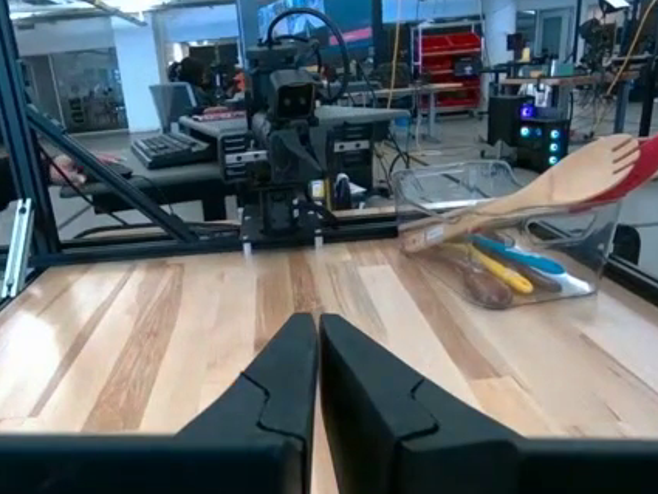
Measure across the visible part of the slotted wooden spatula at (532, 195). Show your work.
Actual span: about 29.5 cm
Edge pixels: (408, 250), (638, 149)
Apparent span = sqrt((638 - 408)^2 + (250 - 149)^2) = 251 px
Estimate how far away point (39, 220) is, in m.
0.748
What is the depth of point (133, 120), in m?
4.670
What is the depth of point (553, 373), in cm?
41.2
